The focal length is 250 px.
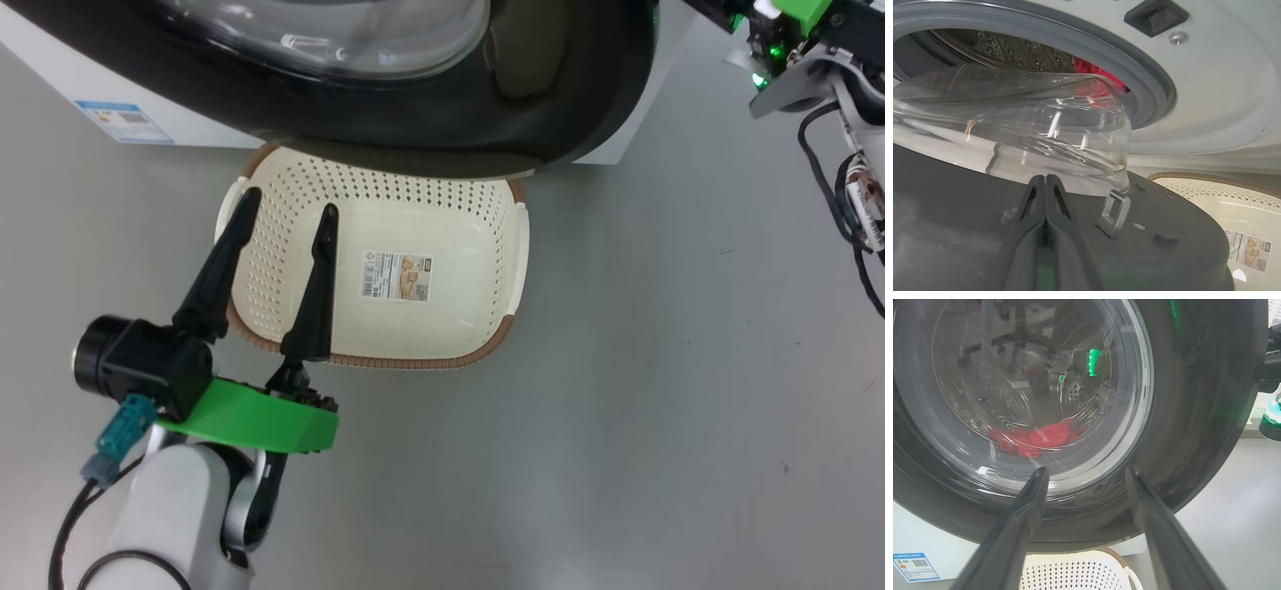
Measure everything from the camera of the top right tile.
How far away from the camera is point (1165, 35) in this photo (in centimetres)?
14.1

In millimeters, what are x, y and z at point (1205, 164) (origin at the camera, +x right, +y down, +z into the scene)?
(187, 31, 439)

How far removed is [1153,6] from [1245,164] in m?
0.344

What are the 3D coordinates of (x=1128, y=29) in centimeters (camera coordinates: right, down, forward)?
(2.3, -6.4, 14.0)

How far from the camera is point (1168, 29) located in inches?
5.36

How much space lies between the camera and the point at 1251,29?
5.00 inches

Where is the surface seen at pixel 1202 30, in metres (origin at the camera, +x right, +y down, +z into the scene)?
(0.057, -0.058, 0.134)

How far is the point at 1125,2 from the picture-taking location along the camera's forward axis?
0.397 feet

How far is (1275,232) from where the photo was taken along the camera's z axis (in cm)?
48.8

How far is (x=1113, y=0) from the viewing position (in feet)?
0.393

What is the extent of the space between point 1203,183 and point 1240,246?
0.150 m

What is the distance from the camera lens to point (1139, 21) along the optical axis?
0.133 m

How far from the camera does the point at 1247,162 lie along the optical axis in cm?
37.4

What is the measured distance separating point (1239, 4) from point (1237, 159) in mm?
302

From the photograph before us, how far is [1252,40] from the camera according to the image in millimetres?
135
